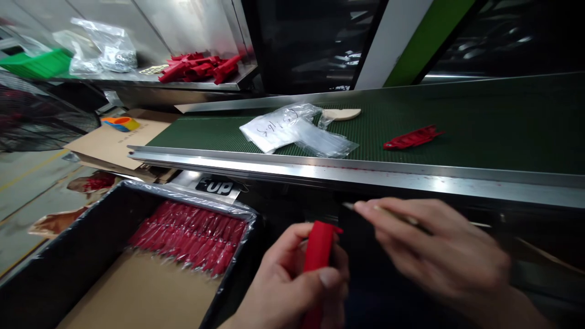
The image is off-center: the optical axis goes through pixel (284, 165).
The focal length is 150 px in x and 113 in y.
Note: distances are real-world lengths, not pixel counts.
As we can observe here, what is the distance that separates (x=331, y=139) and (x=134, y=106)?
4.764 ft

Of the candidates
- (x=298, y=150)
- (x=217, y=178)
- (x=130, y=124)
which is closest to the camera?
(x=298, y=150)

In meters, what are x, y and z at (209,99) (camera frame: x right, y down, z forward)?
(-0.368, -0.434, 0.717)

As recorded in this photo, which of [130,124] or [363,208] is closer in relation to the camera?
[363,208]

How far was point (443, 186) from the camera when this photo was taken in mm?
235

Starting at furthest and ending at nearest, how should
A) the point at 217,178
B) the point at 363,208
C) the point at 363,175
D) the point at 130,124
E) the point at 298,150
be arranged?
the point at 130,124 > the point at 217,178 > the point at 298,150 > the point at 363,175 > the point at 363,208

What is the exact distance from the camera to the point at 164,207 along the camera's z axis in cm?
60.8

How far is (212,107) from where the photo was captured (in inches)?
24.90

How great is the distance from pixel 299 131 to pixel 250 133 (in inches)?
5.61

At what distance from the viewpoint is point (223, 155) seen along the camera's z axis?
0.382m

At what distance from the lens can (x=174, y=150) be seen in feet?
1.469

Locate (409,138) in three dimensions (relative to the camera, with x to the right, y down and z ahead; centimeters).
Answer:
(26.6, -7.6, 30.6)

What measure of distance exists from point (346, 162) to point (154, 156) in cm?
59.1

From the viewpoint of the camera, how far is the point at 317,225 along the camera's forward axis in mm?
131

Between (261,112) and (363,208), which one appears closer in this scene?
(363,208)

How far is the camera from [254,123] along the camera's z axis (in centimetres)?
44.9

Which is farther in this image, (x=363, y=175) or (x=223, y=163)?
(x=223, y=163)

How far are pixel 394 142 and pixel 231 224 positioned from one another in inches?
23.54

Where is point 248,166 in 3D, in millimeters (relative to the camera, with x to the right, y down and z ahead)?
(-87, 2, 355)

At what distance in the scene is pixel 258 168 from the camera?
0.345m

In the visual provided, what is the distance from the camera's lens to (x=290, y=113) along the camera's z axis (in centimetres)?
42.5

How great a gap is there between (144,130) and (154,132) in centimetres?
8.2

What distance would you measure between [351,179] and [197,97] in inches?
33.69
